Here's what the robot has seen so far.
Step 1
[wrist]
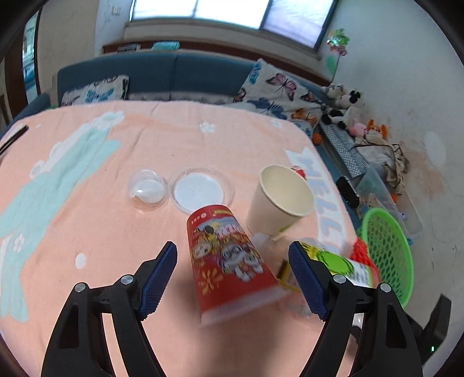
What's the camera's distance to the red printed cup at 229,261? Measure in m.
0.141

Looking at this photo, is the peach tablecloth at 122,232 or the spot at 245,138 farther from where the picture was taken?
spot at 245,138

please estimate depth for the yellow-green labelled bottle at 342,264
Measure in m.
0.158

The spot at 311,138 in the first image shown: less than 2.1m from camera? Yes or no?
yes

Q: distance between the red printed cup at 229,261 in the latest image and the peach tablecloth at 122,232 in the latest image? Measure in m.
0.150

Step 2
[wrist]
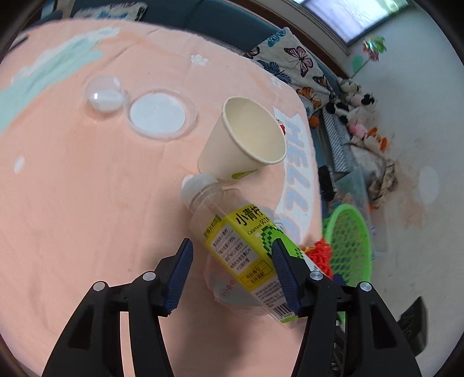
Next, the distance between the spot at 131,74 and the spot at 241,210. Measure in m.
0.258

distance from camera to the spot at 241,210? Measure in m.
0.142

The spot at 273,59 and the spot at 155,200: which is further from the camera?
spot at 273,59

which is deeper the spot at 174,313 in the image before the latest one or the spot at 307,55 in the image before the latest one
spot at 307,55 in the image before the latest one

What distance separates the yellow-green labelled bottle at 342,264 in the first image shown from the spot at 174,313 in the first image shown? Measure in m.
0.191

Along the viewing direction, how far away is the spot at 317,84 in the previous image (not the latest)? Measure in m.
1.229

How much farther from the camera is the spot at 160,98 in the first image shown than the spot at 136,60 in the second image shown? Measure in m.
0.800

